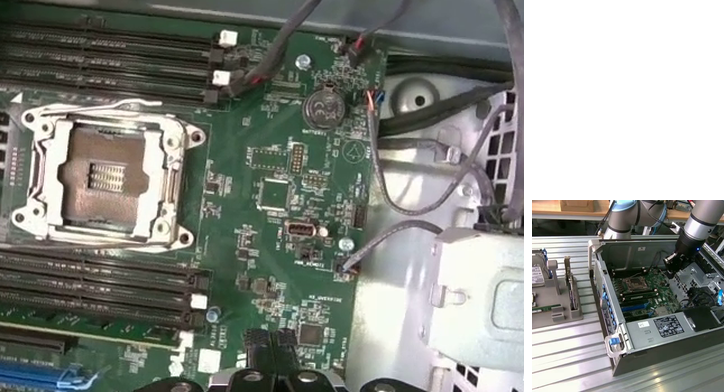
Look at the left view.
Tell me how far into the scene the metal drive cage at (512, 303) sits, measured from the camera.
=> 6.5 inches
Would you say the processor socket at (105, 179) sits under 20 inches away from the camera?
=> yes
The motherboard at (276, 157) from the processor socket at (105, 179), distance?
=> 3.8 inches
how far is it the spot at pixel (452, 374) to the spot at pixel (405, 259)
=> 2.7 inches
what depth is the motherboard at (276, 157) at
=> 9.6 inches
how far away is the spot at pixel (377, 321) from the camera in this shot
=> 10.2 inches
